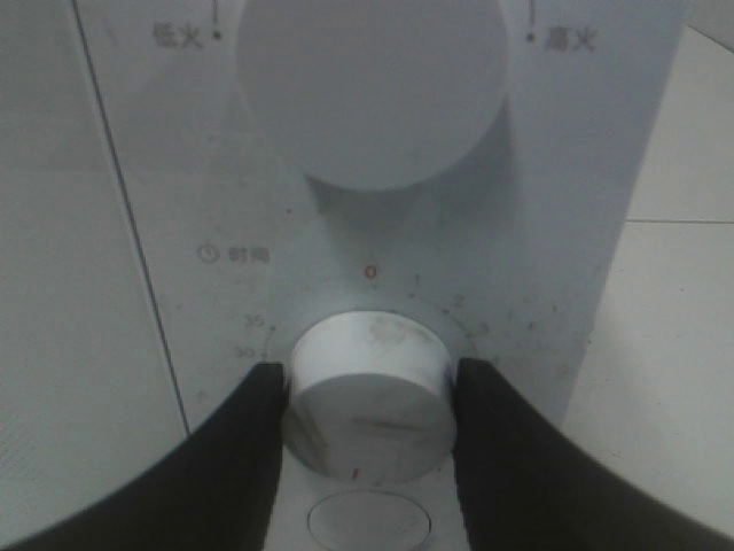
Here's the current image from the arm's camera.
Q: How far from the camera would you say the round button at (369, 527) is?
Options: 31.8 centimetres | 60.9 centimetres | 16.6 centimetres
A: 16.6 centimetres
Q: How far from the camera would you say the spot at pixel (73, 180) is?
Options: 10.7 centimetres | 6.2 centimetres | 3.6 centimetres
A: 10.7 centimetres
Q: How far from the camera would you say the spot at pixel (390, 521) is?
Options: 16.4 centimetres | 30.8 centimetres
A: 16.4 centimetres
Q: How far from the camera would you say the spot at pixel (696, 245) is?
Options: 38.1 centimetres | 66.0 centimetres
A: 38.1 centimetres
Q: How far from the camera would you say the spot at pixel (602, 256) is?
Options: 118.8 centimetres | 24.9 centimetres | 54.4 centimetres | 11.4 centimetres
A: 11.4 centimetres
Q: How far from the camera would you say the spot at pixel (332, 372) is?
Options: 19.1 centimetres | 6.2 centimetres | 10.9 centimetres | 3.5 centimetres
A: 10.9 centimetres
